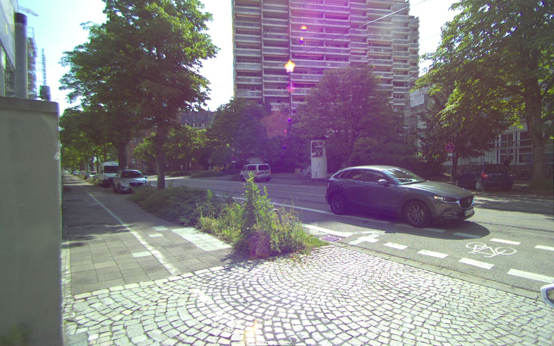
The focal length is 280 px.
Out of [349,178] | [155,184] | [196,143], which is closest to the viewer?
[349,178]

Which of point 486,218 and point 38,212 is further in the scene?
point 486,218

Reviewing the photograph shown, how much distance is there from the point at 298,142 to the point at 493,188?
3618 centimetres

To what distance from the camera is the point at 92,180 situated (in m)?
31.4

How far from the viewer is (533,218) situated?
24.7 feet

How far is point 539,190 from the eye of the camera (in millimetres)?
13804

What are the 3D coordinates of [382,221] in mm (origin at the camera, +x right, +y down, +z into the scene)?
(2874, 1226, 7906)

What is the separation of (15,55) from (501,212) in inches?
427

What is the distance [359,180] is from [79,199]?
44.3 feet

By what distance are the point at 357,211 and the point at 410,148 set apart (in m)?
21.9

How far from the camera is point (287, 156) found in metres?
50.7

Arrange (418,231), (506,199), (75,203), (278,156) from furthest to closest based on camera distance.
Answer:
1. (278,156)
2. (75,203)
3. (506,199)
4. (418,231)

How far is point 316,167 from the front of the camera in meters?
27.3

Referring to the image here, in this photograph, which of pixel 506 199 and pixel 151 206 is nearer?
pixel 151 206

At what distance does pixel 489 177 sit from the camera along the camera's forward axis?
607 inches

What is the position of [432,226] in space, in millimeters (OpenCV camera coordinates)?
(3815, 1234, 7072)

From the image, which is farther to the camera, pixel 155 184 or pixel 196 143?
pixel 196 143

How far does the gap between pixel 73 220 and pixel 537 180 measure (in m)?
20.8

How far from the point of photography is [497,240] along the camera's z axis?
18.9 feet

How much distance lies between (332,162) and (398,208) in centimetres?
2656

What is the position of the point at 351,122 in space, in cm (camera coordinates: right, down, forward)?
(584, -407, 2314)

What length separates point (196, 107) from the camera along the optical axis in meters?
13.7

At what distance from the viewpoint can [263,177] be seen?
31261 millimetres
